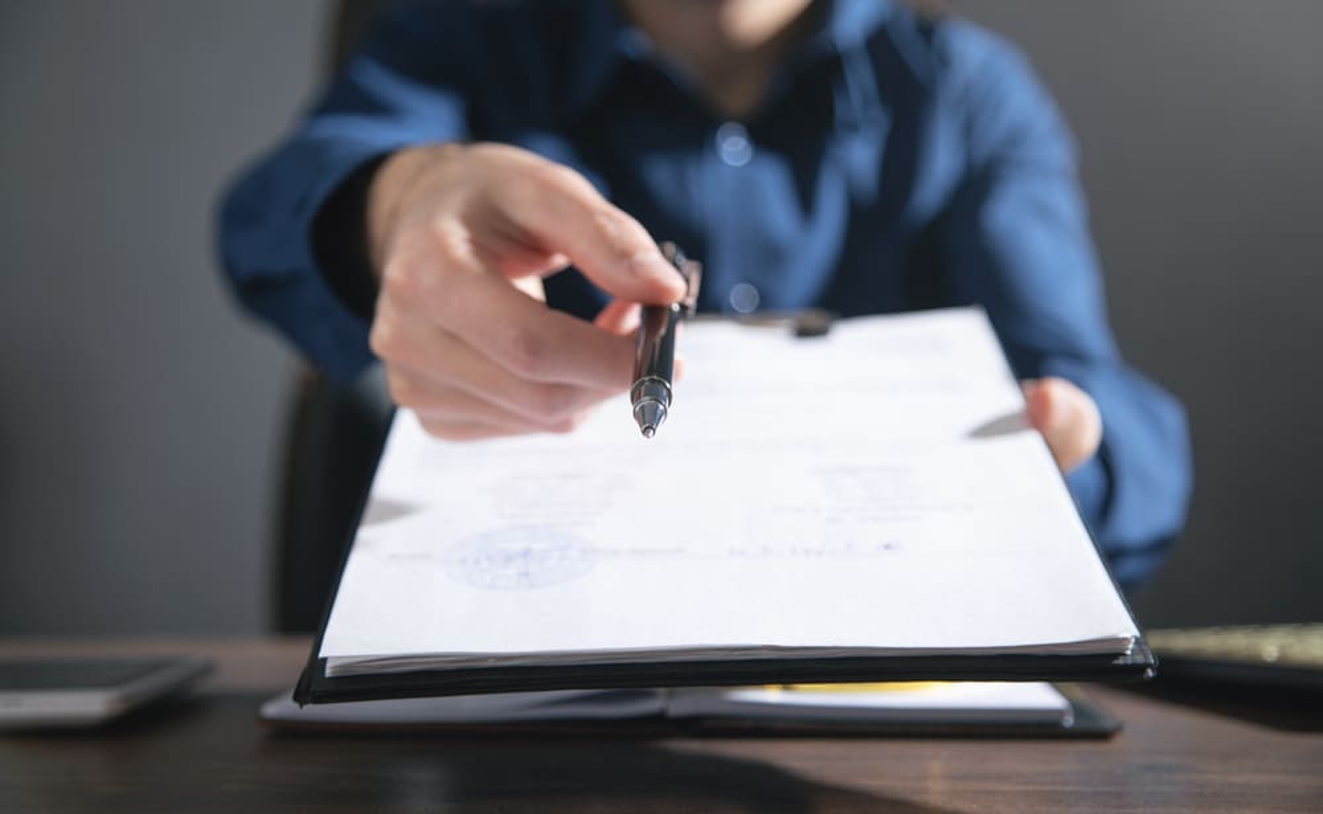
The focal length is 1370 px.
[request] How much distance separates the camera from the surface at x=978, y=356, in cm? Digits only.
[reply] 46.7
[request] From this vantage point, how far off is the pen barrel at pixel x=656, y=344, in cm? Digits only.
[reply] 37.5
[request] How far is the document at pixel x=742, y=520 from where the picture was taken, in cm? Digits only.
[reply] 38.8
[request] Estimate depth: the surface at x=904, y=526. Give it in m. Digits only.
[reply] 0.381
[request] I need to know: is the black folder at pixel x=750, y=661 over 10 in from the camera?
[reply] Yes.
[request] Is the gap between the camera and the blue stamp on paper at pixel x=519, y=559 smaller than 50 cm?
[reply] Yes.
